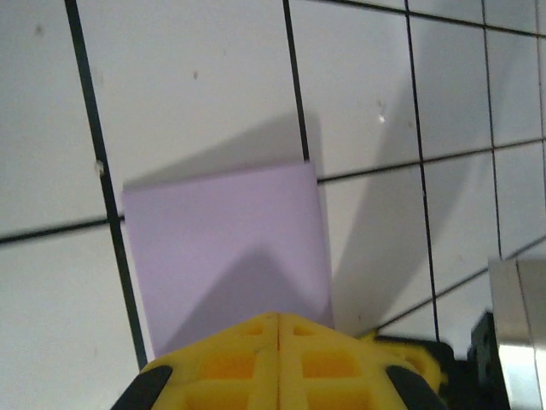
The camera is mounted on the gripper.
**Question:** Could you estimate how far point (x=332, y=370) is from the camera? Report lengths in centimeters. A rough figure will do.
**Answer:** about 7cm

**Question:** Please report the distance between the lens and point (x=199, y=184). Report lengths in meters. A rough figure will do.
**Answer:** about 0.15m

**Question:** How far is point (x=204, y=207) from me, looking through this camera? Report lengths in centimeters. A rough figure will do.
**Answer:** about 15cm

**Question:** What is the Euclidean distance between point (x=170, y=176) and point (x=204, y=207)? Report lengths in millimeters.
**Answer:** about 20mm

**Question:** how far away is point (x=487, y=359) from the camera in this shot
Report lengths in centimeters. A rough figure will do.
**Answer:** about 16cm

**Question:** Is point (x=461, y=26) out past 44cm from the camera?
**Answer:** no

